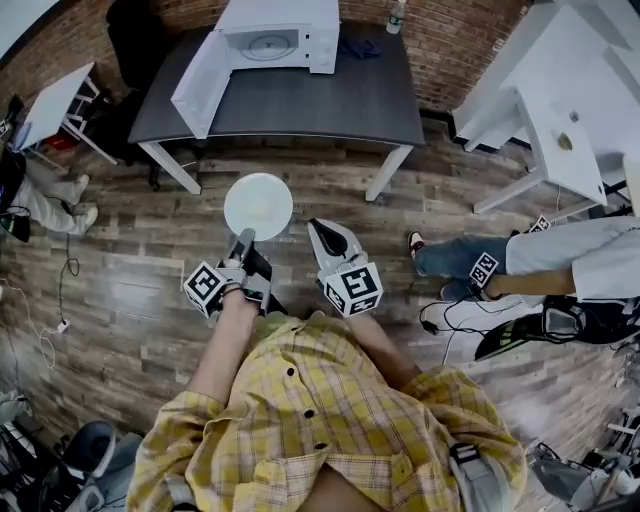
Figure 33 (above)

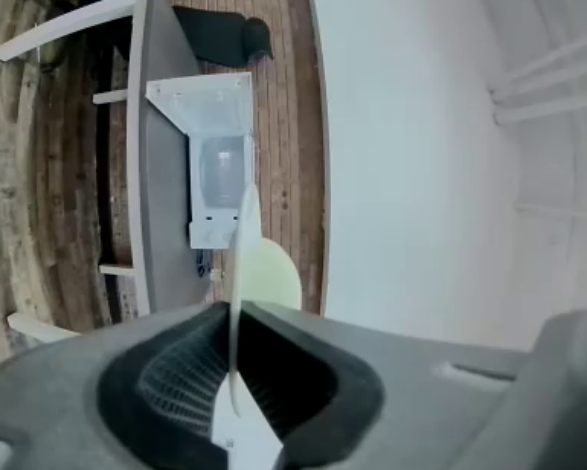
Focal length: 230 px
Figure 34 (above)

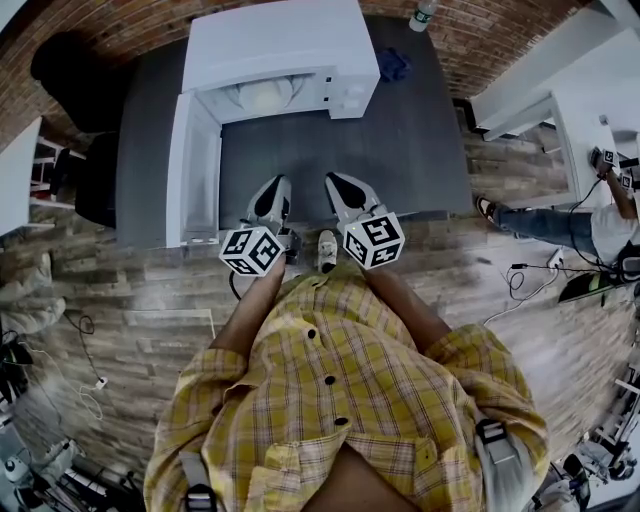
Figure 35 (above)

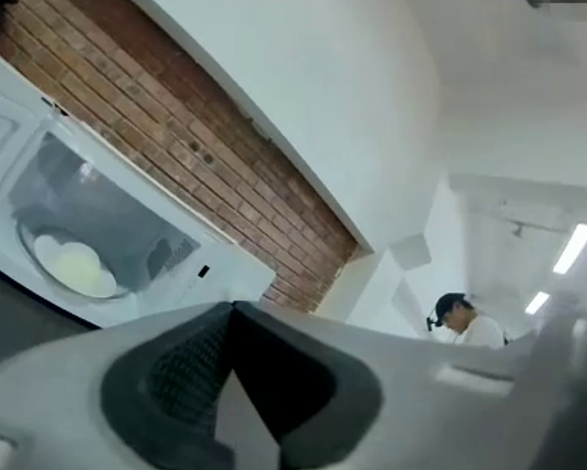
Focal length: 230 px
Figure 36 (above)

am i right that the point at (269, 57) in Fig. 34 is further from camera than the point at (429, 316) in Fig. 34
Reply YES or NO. NO
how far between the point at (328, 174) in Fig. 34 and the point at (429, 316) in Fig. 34 About 1.24 m apart.
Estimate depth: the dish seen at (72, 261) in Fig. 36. Approximately 0.25 m.
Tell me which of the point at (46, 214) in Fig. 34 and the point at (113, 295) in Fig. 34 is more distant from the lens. The point at (113, 295) in Fig. 34 is more distant.
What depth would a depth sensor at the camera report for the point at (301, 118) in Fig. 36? That's 0.84 m.
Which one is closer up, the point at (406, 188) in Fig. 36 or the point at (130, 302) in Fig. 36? The point at (130, 302) in Fig. 36, I think.
